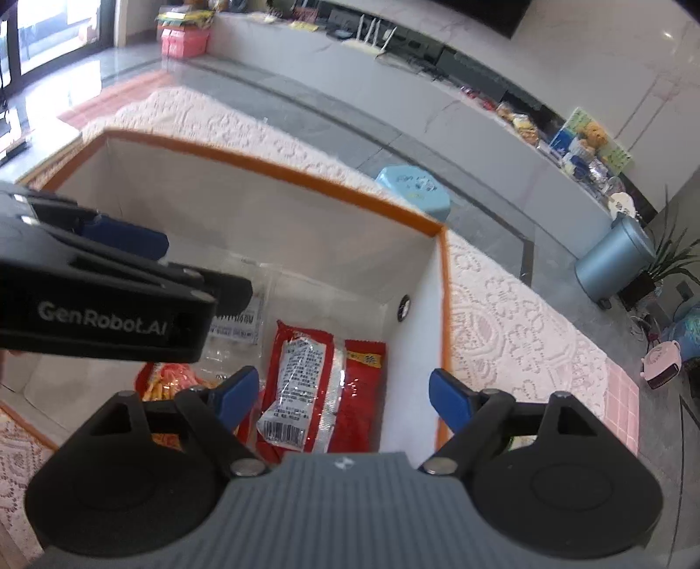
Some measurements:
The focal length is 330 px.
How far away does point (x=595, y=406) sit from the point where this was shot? 33.5 cm
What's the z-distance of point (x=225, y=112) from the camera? 44.3 cm
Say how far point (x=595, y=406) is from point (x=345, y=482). 46.1 cm
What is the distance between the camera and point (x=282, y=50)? 137.1 cm
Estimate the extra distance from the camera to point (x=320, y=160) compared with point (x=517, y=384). 11.5 cm
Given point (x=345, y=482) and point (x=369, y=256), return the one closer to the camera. point (x=345, y=482)
